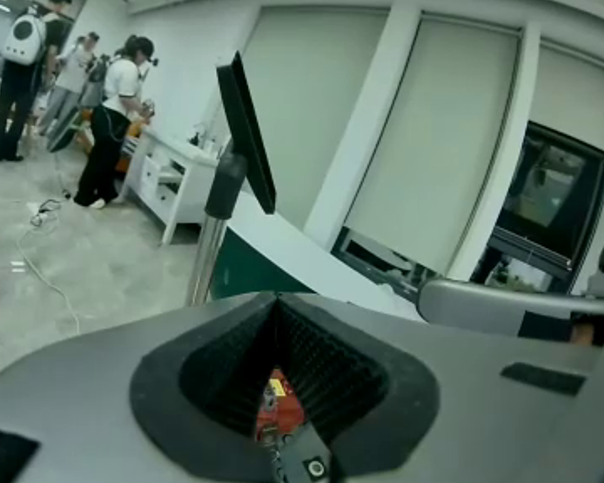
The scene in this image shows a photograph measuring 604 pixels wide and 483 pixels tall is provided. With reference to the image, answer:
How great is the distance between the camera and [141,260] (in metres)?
1.577

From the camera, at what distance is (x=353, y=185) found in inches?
69.60

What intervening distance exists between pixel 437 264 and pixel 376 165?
0.813m

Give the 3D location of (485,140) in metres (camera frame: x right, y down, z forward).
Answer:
(1.260, -0.601, 1.440)

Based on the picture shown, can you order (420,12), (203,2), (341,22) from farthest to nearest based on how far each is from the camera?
(203,2) → (341,22) → (420,12)

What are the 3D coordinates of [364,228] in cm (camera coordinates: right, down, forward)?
(46.4, -8.3, 188.6)

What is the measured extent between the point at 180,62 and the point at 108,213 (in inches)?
84.95

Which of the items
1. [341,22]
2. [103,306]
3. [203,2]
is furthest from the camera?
[203,2]

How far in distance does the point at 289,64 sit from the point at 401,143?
1314 mm

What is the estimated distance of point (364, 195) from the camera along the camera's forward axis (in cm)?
185.4

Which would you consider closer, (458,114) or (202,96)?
(458,114)

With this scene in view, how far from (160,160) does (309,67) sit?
1585 millimetres

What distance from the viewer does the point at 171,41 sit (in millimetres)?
2525

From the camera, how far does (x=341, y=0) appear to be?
161.8 cm

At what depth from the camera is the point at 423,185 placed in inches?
65.60

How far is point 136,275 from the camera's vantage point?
1.437m

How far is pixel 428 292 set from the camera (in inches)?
5.19

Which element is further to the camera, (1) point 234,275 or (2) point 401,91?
(2) point 401,91

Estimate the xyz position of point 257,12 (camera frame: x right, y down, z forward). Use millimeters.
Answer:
(-452, -2504, 2028)

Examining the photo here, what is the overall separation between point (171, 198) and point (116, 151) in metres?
0.615

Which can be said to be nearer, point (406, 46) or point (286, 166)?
point (406, 46)

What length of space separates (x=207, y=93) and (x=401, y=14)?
2.051 meters

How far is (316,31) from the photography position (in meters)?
1.840
